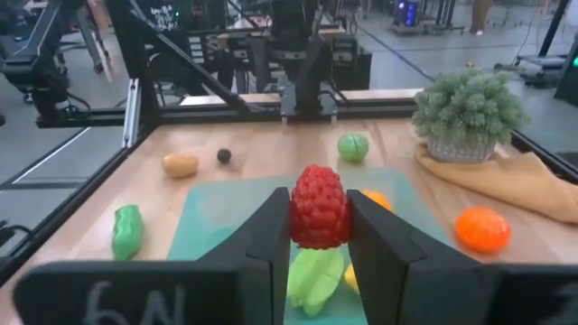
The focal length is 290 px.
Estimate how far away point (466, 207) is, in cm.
39.1
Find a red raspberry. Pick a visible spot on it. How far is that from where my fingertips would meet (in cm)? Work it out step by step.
Where the fingertips would meet: pixel (316, 209), depth ≈ 10.9 cm
Red raspberry: pixel (320, 206), depth ≈ 9.4 cm
Ahead = object depth − fingertip depth = 9.4 − 10.9 = -1.5 cm
Right of the fingertips ≈ 0.0 cm
Down from the fingertips ≈ -0.4 cm
Distance = √(ahead² + right² + down²) = √((-1.5)² + 0.0² + (-0.4)²) = 1.6 cm
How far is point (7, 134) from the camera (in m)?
2.830
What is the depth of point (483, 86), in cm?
38.7
